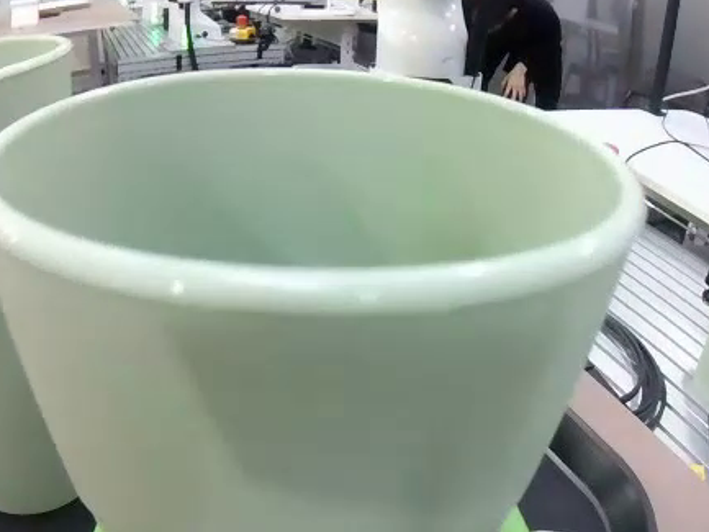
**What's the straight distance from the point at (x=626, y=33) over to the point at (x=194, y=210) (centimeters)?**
approx. 301.1cm

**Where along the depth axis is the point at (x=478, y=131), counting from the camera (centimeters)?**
approx. 10.0cm

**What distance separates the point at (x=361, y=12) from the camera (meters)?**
approx. 2.168m

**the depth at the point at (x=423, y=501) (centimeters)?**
approx. 6.1cm

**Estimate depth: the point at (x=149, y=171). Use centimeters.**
approx. 10.0cm

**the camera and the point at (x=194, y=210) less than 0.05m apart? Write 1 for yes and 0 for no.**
0

